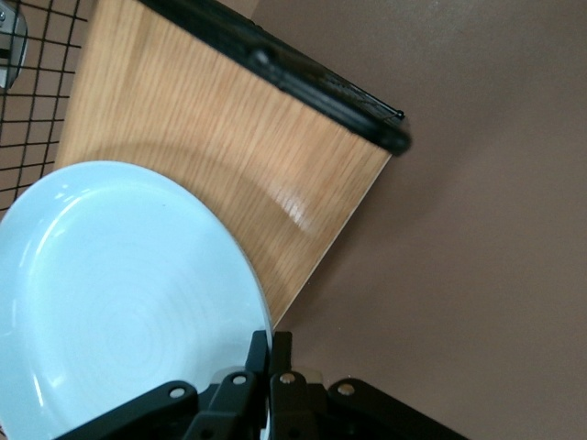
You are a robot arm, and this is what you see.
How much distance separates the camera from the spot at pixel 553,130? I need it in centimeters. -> 25.4 centimeters
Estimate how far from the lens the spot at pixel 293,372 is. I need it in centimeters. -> 12.1 centimeters
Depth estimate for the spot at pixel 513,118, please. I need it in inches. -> 10.2 inches
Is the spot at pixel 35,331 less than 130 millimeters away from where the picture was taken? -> no
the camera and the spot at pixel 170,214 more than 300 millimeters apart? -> no
